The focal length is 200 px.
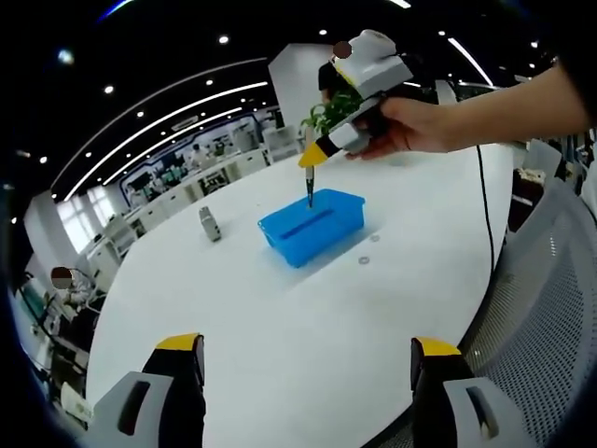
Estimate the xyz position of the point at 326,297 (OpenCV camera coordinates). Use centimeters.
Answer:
(2.2, 7.2, 24.9)

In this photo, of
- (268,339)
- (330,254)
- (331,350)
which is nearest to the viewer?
(331,350)

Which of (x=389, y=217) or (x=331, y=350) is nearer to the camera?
(x=331, y=350)

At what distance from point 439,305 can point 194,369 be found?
0.24 meters

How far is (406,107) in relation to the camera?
0.15 meters

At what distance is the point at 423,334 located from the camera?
0.548 feet

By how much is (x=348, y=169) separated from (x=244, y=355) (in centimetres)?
65.7

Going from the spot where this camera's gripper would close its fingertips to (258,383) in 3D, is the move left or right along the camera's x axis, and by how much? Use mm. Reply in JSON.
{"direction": "left", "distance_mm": 58}

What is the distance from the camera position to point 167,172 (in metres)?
3.99

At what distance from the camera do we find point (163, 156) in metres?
3.82

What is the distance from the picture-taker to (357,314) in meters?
0.21

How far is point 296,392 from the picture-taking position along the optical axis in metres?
0.15

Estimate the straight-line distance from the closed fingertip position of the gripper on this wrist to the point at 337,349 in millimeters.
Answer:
93

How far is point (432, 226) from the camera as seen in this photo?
0.995 feet

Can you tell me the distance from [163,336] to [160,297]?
0.13 m

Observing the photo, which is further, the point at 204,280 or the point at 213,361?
the point at 204,280

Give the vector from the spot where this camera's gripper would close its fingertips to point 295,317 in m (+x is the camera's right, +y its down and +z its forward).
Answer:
(-0.021, 0.036, 0.118)

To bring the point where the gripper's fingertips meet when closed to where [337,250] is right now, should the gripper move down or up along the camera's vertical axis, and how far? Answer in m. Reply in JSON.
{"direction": "up", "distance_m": 0.044}

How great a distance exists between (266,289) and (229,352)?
110 millimetres

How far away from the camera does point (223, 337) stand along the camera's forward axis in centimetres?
22.7

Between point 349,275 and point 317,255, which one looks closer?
point 349,275

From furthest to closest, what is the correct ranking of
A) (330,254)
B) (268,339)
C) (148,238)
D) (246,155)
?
1. (246,155)
2. (148,238)
3. (330,254)
4. (268,339)

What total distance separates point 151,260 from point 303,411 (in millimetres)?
646

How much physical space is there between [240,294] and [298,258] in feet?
0.36

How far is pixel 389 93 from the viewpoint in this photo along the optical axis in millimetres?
150

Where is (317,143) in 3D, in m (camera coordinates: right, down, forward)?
(0.010, -0.116, 0.211)

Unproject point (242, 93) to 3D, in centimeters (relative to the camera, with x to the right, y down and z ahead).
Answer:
(-189.2, -417.0, 414.3)
